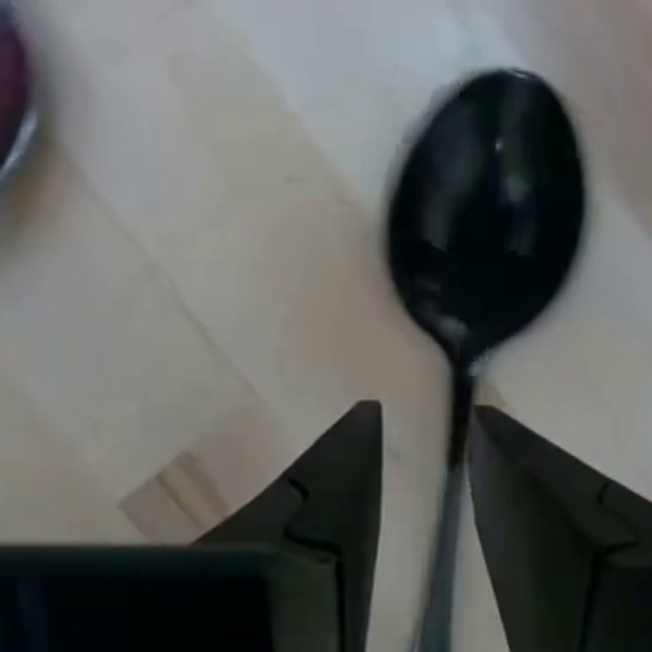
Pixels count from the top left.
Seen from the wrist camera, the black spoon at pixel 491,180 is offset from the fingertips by 0.4 inches right.
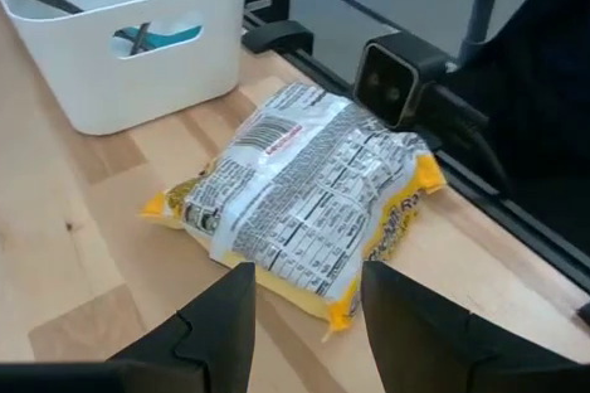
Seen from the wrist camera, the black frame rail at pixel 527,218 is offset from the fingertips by 5.2 inches right.
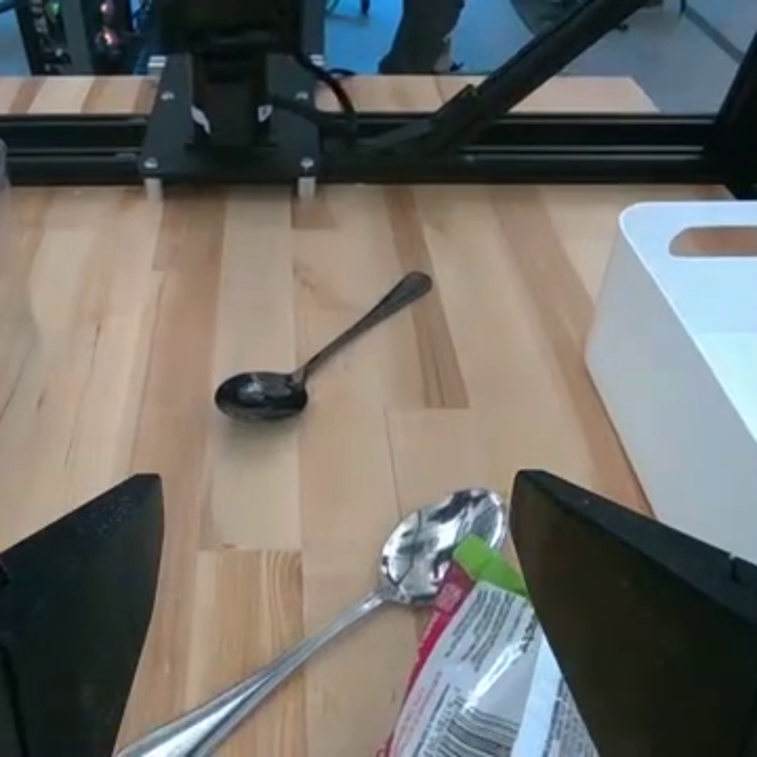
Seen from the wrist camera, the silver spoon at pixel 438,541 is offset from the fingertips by 2.0 inches right.
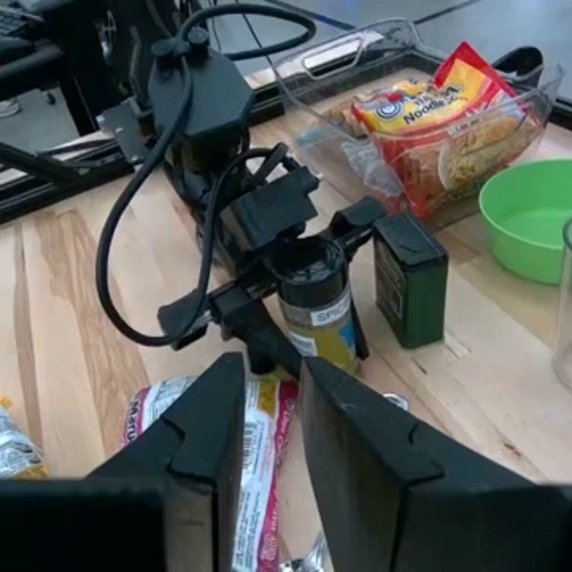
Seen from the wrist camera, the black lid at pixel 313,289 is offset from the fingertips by 1.6 inches right.
